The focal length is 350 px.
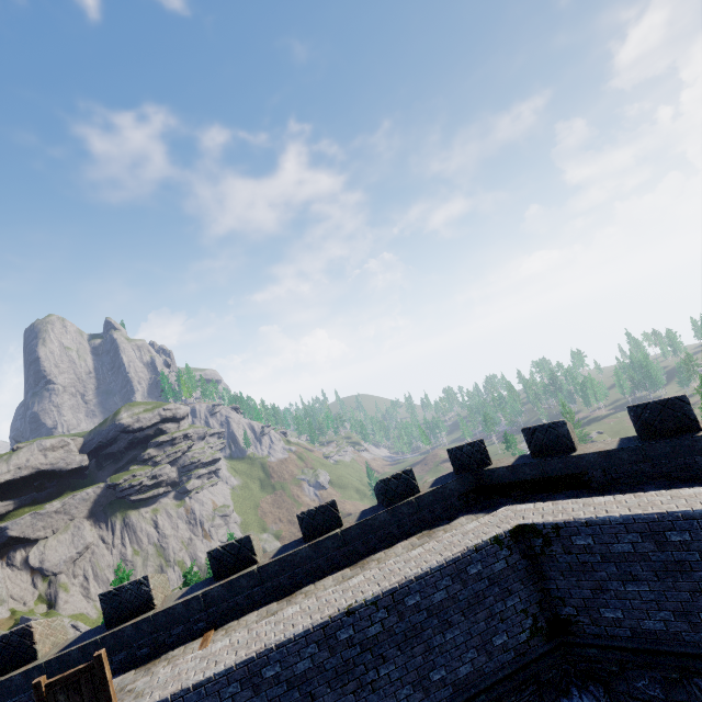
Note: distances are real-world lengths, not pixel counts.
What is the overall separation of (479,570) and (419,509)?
13.8 ft

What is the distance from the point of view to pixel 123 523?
74.8 m

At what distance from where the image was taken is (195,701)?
643 cm

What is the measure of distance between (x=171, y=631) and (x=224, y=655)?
4.31 meters

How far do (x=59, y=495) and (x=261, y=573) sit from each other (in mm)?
89708

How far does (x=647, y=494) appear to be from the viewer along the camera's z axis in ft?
24.4

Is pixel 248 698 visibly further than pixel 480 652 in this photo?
No

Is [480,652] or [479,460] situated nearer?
[480,652]

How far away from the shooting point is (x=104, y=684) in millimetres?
6543

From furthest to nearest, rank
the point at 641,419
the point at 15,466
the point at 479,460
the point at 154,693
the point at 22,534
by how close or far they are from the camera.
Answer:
1. the point at 15,466
2. the point at 22,534
3. the point at 479,460
4. the point at 641,419
5. the point at 154,693

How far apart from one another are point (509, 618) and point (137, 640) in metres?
9.80

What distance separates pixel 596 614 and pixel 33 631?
1412 centimetres

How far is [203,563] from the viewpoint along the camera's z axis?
246 feet

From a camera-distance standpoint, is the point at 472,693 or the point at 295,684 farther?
the point at 472,693

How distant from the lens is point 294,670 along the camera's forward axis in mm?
6777

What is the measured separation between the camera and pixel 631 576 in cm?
699

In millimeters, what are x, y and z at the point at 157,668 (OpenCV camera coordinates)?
(-5016, 8227, 9094)

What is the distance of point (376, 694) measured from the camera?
6.95m

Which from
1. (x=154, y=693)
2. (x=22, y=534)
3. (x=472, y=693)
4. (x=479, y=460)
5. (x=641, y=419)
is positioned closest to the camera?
(x=154, y=693)

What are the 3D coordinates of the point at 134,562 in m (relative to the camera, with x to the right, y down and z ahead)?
(-43.82, 42.71, 71.00)

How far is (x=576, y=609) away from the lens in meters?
7.56

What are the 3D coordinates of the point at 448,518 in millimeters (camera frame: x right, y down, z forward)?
(3306, 5696, 11953)

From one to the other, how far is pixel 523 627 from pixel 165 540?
8825cm
